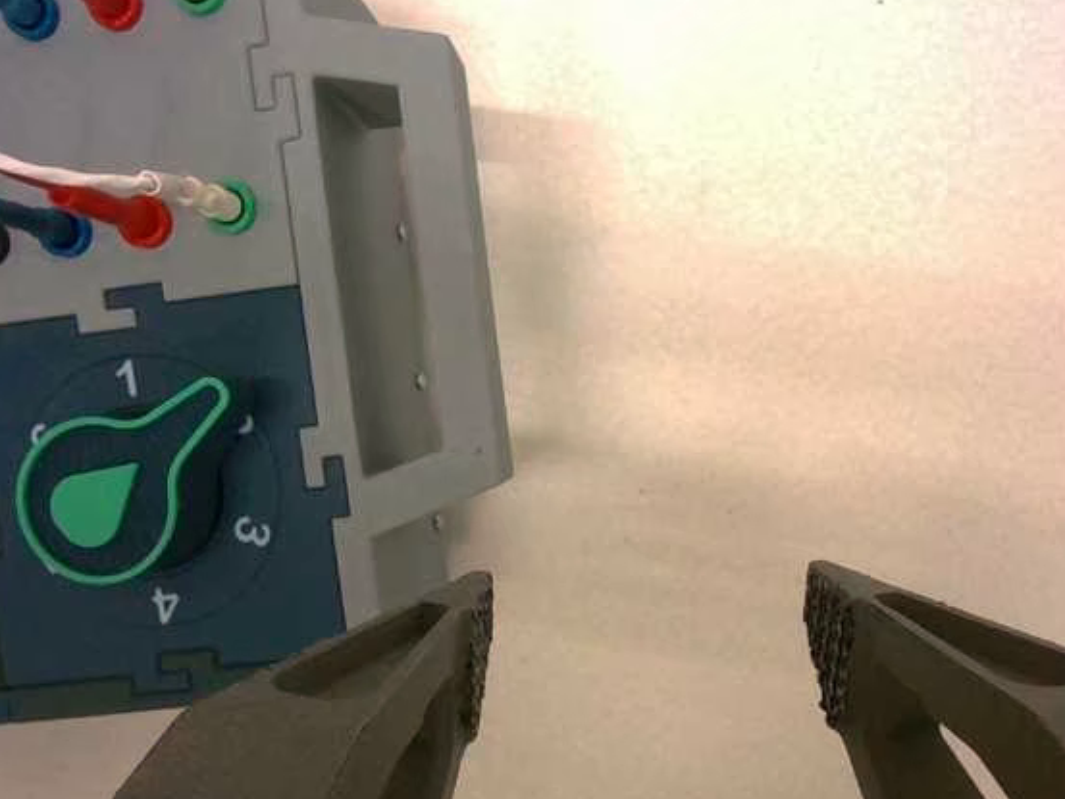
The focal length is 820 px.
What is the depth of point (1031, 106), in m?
0.284
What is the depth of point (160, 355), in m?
0.215
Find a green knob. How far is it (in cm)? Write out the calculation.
Location: (124, 491)
Opposite edges: (20, 526), (221, 461)
Span in pixels = √((221 − 20)² + (526 − 461)²) = 211 px
Physical span ≈ 5.2 cm
Distance from the camera = focal length × physical span ÷ span in pixels = 820 × 5.2 ÷ 211 = 20.2 cm
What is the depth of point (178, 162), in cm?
21.1
